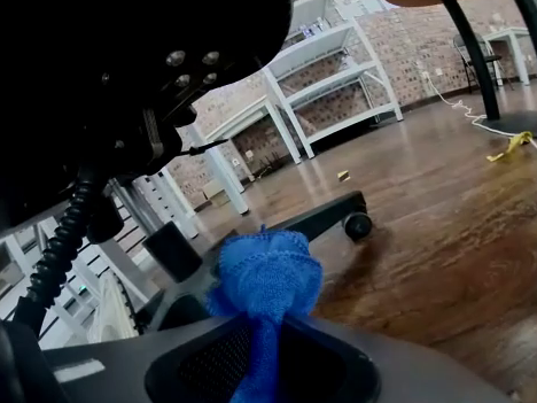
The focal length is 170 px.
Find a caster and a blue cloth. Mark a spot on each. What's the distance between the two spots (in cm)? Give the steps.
Caster: pixel (357, 225), depth ≈ 32.9 cm
Blue cloth: pixel (265, 271), depth ≈ 10.4 cm
Offset in the image plane ≈ 19.1 cm
Depth offset = 32.9 - 10.4 = 22.5 cm
Straight-line distance = sqrt(offset in the image plane^2 + depth offset^2) = sqrt(19.1^2 + 22.5^2) = 29.5 cm
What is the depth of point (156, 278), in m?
0.91
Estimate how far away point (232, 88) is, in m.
1.92
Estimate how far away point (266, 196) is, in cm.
114.7
